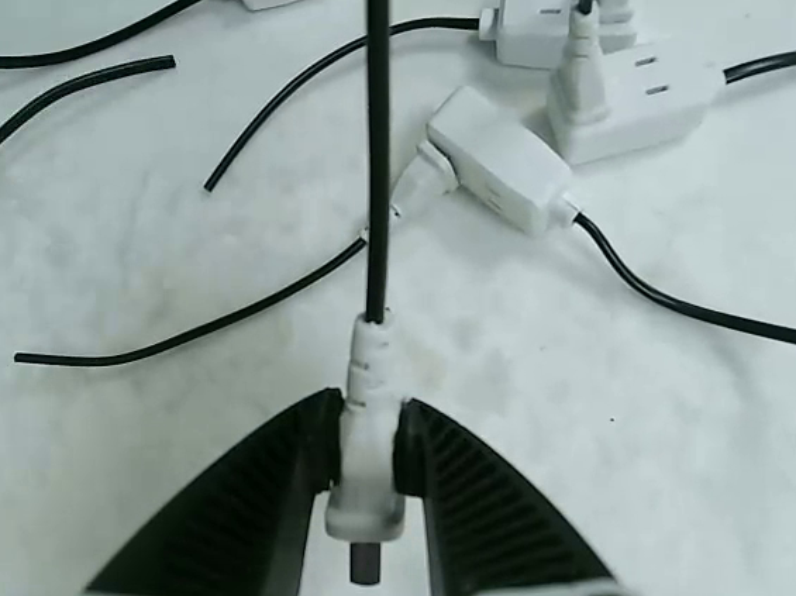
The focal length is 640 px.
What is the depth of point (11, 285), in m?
0.251
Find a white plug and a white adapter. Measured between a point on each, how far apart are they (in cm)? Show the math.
White plug: pixel (640, 97), depth ≈ 20.7 cm
White adapter: pixel (503, 164), depth ≈ 19.8 cm
Difference in the image plane ≈ 5.1 cm
Depth difference = 20.7 − 19.8 = 0.9 cm
Distance = √(difference in the image plane² + depth difference²) = √(5.1² + 0.9²) = 5.2 cm
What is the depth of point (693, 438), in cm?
19.0
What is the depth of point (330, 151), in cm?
24.6
